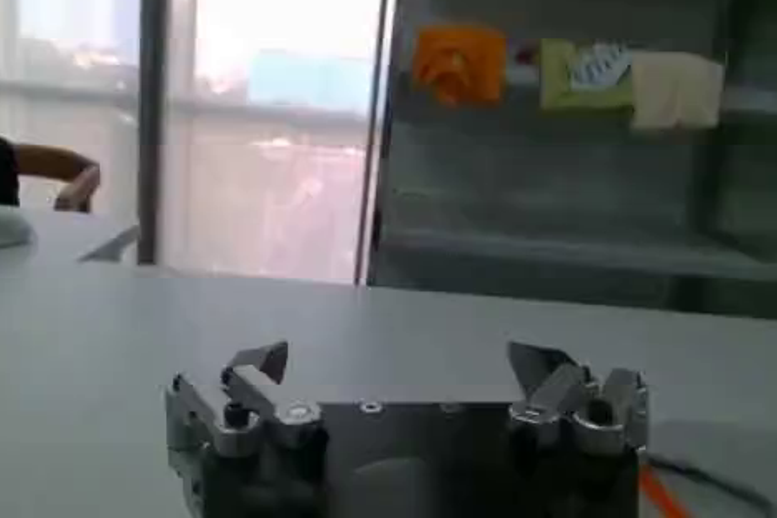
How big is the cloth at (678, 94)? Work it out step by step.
Physical size ≈ 14.9 cm
Edge pixels: (678, 54), (678, 127)
Apparent size = 127 - 54 = 73 px
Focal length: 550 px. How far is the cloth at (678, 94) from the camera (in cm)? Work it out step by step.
Distance from the camera = focal length × physical size / apparent size = 550 × 14.9 / 73 = 112.3 cm
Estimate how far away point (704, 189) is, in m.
1.509
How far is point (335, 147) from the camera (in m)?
1.702
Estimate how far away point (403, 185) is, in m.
1.513
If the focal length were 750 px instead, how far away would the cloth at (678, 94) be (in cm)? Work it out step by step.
Distance from the camera = focal length × physical size / apparent size = 750 × 14.9 / 73 = 153.1 cm
